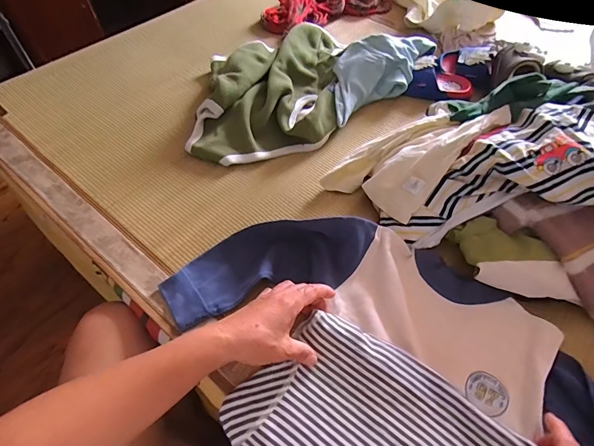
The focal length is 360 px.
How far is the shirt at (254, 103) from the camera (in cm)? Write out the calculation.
Edge pixels: (193, 126), (338, 126)
Real span ≈ 28.4 cm
Apparent span = 338 - 193 = 145 px
Distance = focal length × real span / apparent span = 360 × 28.4 / 145 = 70.5 cm
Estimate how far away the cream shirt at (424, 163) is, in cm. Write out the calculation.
Edge pixels: (320, 183), (509, 107)
Real span ≈ 32.2 cm
Apparent span = √((509 - 320)² + (183 - 107)²) = 204 px
Distance = focal length × real span / apparent span = 360 × 32.2 / 204 = 56.8 cm
